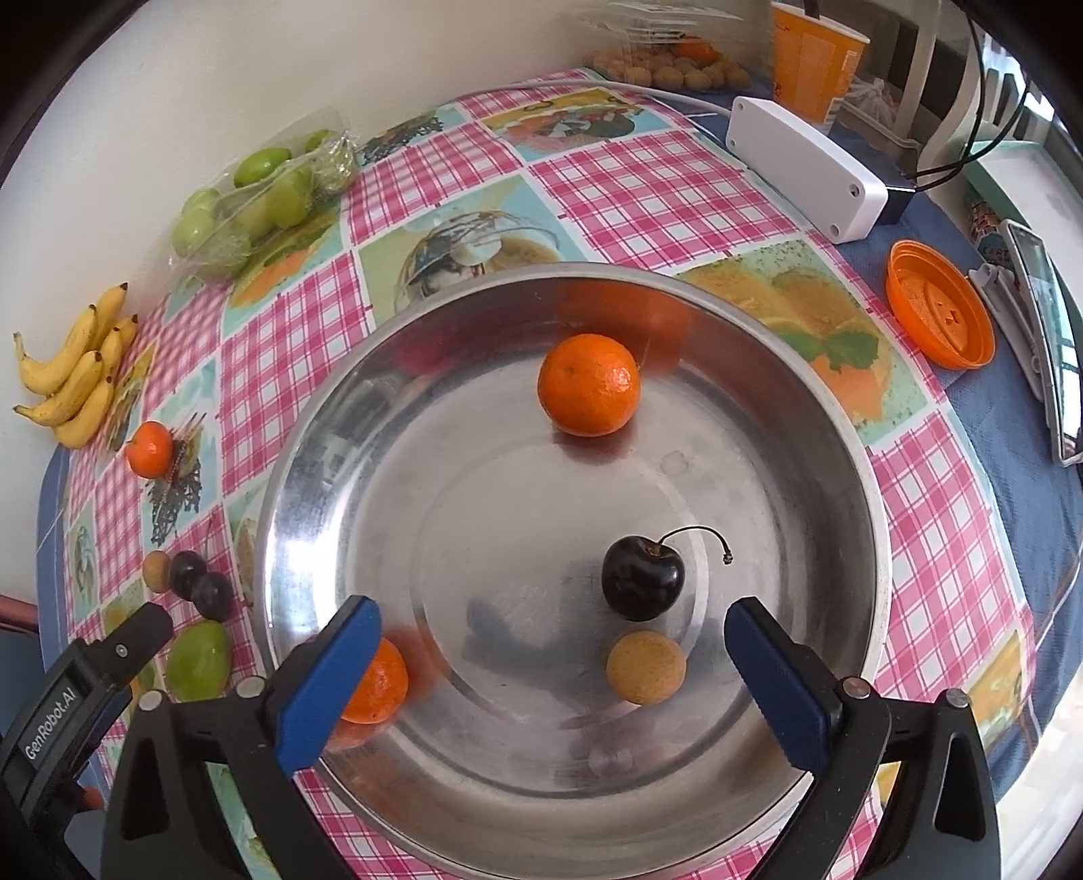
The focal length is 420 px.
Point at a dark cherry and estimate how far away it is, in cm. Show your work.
Pixel: (642, 577)
Endpoints: (638, 535), (681, 591)
Apparent size = sqrt((681 - 638)**2 + (591 - 535)**2) = 71 px
True size ~ 2.3 cm
Distance from the camera = focal length * true size / apparent size = 420 * 2.3 / 71 = 13.6 cm
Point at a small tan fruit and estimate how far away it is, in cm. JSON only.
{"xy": [645, 667], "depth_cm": 11.9}
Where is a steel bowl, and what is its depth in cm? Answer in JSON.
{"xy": [874, 542], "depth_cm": 10.4}
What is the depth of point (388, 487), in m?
0.169
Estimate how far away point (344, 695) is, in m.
0.081
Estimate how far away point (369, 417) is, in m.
0.164
